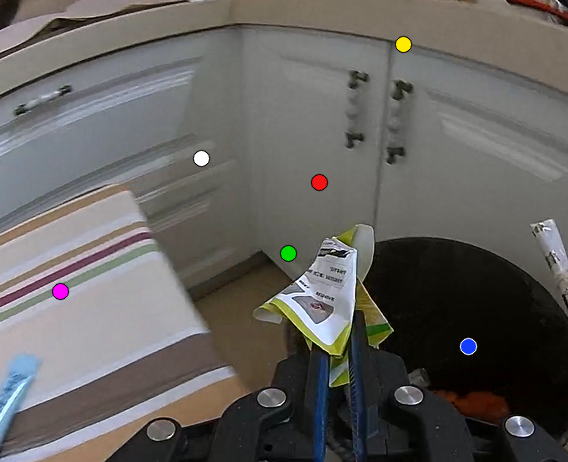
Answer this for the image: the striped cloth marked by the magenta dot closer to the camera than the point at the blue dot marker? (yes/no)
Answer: Yes
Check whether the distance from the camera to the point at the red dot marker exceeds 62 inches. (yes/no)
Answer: No
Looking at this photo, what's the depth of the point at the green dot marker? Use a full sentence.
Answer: Looking through the camera, the point at the green dot marker is about 35.5 inches away.
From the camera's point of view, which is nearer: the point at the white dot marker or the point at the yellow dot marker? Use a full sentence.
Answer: Comparing the point at the white dot marker and the point at the yellow dot marker, the smaller distance from the camera belongs to the point at the yellow dot marker.
